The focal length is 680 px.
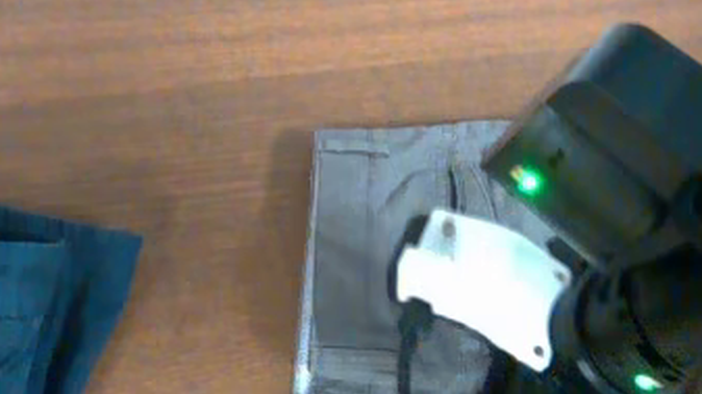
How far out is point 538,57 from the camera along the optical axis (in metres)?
0.570

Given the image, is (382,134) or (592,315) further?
(382,134)

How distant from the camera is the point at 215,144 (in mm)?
467

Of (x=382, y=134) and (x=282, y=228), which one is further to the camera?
(x=382, y=134)

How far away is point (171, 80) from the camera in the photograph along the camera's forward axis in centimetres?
48.3

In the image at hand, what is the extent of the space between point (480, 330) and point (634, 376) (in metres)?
0.063

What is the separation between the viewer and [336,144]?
0.488 m

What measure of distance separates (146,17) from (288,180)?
16.8 cm

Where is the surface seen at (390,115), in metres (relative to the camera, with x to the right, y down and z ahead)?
(0.028, -0.060, 0.511)

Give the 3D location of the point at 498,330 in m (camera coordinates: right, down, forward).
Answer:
(0.063, 0.058, 0.298)

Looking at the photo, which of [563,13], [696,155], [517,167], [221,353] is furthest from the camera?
[563,13]

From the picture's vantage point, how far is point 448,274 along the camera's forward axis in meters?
0.301

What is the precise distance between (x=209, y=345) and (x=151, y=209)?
0.323ft

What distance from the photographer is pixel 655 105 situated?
0.214m

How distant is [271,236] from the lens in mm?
446

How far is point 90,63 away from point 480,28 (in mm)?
310

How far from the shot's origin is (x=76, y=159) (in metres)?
0.438

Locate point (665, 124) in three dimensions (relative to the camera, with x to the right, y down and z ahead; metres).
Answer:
(0.093, -0.022, 0.212)

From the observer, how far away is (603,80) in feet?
0.703

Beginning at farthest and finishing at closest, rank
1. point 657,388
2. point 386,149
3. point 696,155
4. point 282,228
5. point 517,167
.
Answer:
1. point 386,149
2. point 282,228
3. point 657,388
4. point 517,167
5. point 696,155

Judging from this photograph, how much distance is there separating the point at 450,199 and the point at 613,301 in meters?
0.227

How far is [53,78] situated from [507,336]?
0.352m
